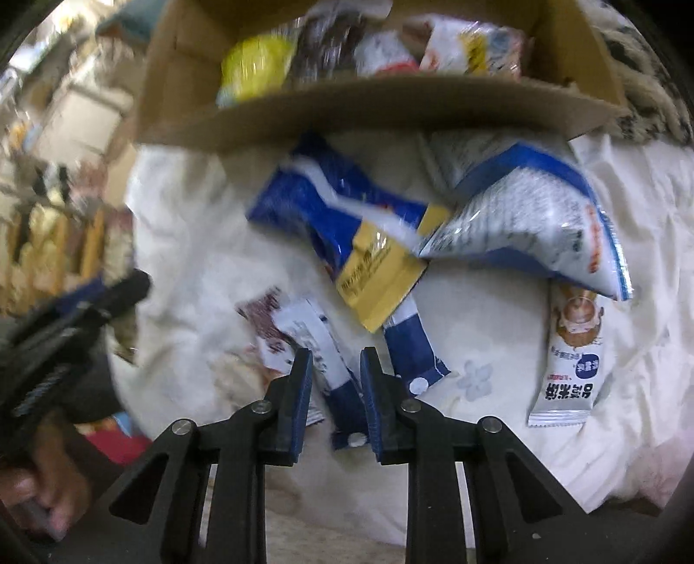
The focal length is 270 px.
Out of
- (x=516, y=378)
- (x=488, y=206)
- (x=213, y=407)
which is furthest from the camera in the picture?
(x=213, y=407)

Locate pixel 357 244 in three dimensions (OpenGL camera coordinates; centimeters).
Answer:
(1.0, 2.1, -12.3)

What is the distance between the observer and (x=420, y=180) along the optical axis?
5.60 inches

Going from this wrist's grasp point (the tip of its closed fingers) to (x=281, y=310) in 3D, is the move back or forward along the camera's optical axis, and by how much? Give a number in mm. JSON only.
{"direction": "forward", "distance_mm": 26}

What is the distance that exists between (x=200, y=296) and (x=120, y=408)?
0.214m

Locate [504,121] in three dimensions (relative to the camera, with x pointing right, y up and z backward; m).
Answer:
(0.089, 0.088, -0.099)

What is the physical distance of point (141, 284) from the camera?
122 millimetres

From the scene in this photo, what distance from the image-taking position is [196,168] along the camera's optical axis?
8.11 inches

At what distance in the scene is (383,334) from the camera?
0.142 m

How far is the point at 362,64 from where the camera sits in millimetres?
125

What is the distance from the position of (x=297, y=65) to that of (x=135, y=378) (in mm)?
315

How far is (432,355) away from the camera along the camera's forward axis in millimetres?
123

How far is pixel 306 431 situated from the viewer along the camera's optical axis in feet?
0.471

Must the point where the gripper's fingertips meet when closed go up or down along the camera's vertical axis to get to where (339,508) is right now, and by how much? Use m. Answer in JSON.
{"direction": "down", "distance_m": 0.109}

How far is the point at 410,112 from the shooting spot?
11.4 cm

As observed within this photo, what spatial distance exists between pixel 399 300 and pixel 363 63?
0.488 ft

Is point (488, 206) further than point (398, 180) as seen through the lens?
No

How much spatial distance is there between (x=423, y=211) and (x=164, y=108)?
7.80 inches

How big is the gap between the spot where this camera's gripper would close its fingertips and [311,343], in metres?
0.020

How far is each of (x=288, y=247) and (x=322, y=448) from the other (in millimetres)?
127

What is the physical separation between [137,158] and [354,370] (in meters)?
0.422

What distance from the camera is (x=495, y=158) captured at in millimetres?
95

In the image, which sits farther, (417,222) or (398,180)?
(398,180)

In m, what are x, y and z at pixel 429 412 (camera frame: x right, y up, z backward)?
(0.027, -0.036, -0.069)

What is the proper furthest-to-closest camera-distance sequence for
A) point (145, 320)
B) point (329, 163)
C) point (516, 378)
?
point (145, 320) → point (329, 163) → point (516, 378)

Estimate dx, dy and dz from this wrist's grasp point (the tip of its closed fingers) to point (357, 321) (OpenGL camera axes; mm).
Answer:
(11, 18, -18)
